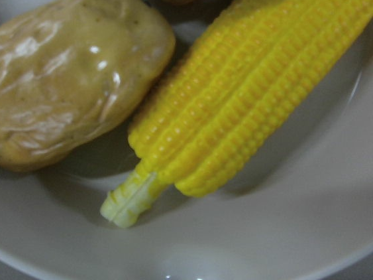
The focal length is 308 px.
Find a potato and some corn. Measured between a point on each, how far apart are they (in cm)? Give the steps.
Potato: pixel (61, 74), depth: about 11.4 cm
Corn: pixel (253, 87), depth: about 12.4 cm
Gap in the image plane: about 7.4 cm
Depth gap = 12.4 - 11.4 = 1.0 cm
Distance = sqrt(gap in the image plane^2 + depth gap^2) = sqrt(7.4^2 + 1.0^2) = 7.5 cm
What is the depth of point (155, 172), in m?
0.13
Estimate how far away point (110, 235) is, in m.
0.13
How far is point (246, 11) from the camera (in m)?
0.13
